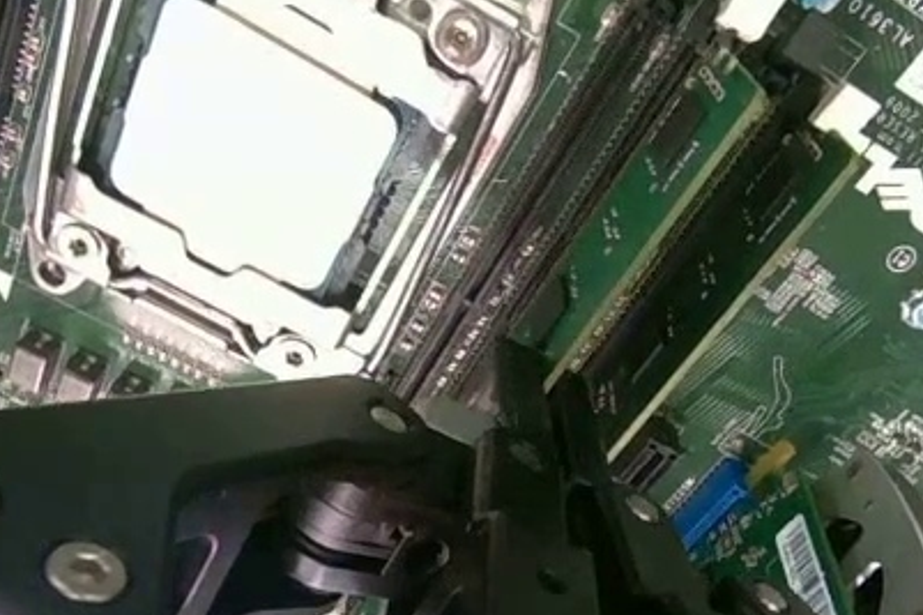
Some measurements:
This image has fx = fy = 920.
<question>Measure the width of the processor lid from the image. Measure in m.</question>
<answer>0.044 meters</answer>
<question>Give me the range from the camera to the processor lid. Measure in m.</question>
<answer>0.158 meters</answer>
